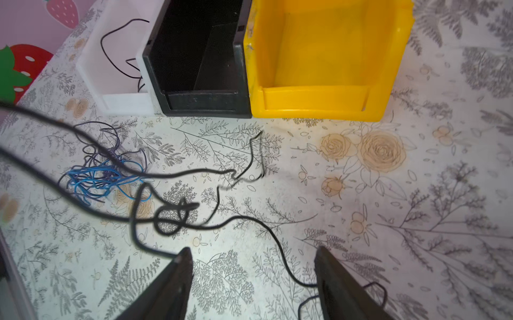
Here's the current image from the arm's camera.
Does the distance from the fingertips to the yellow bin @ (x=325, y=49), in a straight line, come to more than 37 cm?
no
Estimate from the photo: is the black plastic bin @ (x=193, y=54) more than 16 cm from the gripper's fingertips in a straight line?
yes
